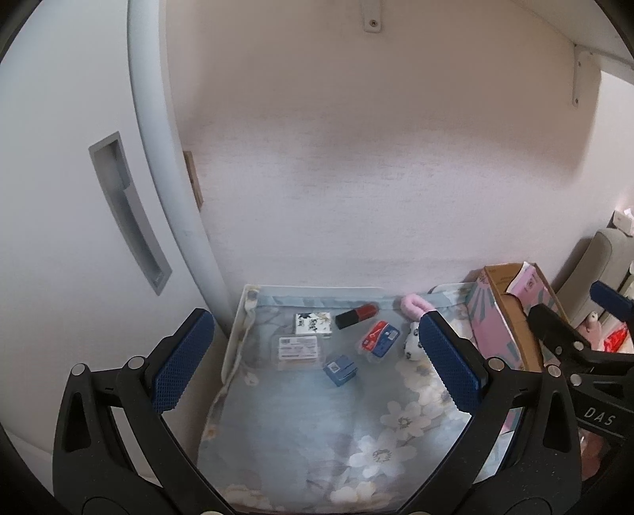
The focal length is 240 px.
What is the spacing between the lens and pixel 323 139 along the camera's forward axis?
26.1 cm

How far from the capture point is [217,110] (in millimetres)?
244

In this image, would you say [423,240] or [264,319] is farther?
[264,319]

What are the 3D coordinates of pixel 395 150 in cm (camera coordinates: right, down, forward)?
(9.8, -13.1, 26.3)

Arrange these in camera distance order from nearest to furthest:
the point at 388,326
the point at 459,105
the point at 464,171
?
the point at 459,105, the point at 464,171, the point at 388,326

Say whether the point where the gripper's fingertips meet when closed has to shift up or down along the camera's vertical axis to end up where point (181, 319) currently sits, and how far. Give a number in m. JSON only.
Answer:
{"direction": "down", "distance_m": 0.063}

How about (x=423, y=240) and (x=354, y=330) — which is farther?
(x=354, y=330)

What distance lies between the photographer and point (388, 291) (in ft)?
1.317

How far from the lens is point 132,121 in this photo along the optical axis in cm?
19.7

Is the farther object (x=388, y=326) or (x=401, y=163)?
(x=388, y=326)

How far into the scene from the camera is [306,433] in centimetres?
30.8

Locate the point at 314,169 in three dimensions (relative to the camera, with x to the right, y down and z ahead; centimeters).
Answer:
(0.0, -10.8, 28.4)

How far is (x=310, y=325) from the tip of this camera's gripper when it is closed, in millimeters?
325

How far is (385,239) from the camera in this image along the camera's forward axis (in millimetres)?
339

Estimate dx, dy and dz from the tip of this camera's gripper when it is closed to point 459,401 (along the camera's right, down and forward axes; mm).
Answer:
(51, 16, -67)

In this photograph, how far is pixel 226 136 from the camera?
10.49 inches

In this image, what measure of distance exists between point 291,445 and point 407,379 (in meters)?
0.229

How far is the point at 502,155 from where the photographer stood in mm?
243

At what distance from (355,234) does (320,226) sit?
51 millimetres

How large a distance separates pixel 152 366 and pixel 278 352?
0.377 meters

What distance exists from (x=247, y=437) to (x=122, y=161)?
420mm

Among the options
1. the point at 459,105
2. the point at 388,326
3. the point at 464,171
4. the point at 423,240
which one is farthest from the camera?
the point at 388,326

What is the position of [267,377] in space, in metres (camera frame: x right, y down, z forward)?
(-0.083, 0.207, 0.380)

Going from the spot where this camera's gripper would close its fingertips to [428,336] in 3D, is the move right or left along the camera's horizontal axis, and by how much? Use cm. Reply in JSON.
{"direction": "right", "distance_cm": 4.9}

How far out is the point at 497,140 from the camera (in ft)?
0.760

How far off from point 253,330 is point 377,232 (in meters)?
0.280

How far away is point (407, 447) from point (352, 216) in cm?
37.0
